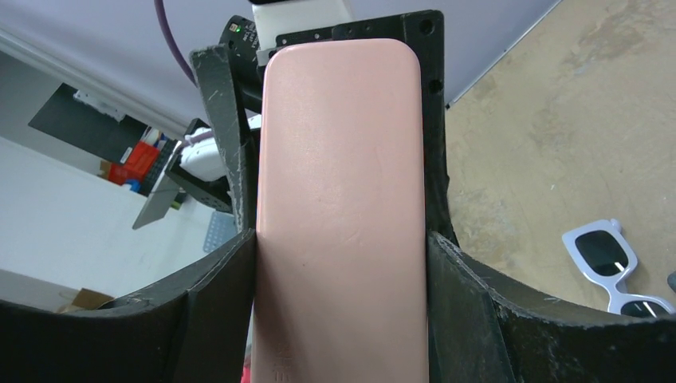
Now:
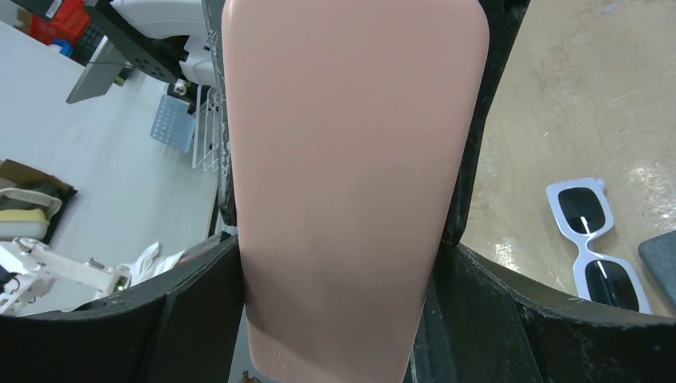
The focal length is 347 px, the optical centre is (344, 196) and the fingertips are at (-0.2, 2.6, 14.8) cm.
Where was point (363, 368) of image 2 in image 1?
out of view
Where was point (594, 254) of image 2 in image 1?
[626, 296]
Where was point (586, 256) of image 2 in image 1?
[618, 298]
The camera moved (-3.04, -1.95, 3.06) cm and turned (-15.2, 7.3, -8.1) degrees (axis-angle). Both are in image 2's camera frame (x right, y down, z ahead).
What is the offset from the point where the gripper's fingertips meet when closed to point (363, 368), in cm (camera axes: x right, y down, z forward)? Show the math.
Same point in image 1: out of view, so can't triangulate
Depth ~ 13.3 cm
Right of the camera = (x - centre x) * depth / focal length = (363 - 344) * 13.3 / 347 = 0.7 cm
Down from the camera = (y - centre y) * depth / focal length = (368 - 196) * 13.3 / 347 = 6.6 cm
From the fingertips = (right, down, depth) - fingertips = (0.7, 6.6, 13.3) - (-0.2, 2.6, 14.8) = (0.9, 4.0, -1.5) cm
Is that point where the fingertips would close? maybe
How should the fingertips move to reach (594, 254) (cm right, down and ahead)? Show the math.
Same point in image 1: (626, 296)
Lens distortion: small
Corrected for the turn = (626, 296) rotated by (15.2, -7.3, 8.1) degrees = (540, 228)
Disparity in x = 540 - 594 = -54 px
Pixels from centre = 540 - 344 = 196 px
Depth = (focal length * move right - pixels from centre * move ahead) / disparity = (347 * (-3.04) - 196 * 3.06) / (-54) = (-1054.88 - 599.76) / (-54) = -1654.64 / (-54) = 30.6 cm
Right of the camera ~ 22.3 cm
Down from the camera ~ 5.2 cm
From the fingertips = (right, down, depth) - fingertips = (22.3, 5.2, 30.6) - (-0.2, 2.6, 14.8) = (22.5, 2.6, 15.8) cm
Is that point where the fingertips would close? no
